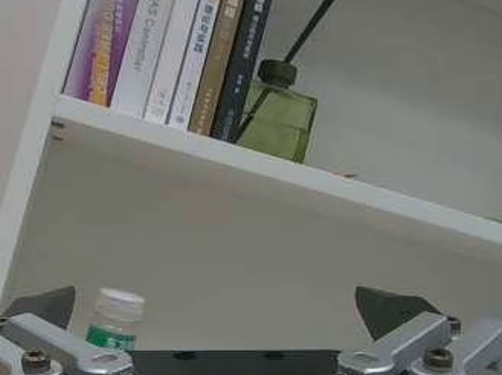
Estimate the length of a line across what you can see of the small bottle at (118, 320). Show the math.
Physical span ≈ 3.5 cm
Edge pixels: (95, 314), (136, 325)
Span in the image = sqrt((136 - 95)^2 + (325 - 314)^2) = 42 px
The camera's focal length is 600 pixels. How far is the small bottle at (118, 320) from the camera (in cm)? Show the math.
Depth = focal length * physical span / span in the image = 600 * 3.5 / 42 = 50.0 cm
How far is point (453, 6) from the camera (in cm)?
81.8
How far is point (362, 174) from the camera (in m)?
0.782
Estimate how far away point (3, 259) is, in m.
0.451
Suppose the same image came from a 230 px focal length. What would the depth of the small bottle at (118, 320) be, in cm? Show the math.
Depth = focal length * physical span / span in the image = 230 * 3.5 / 42 = 19.2 cm
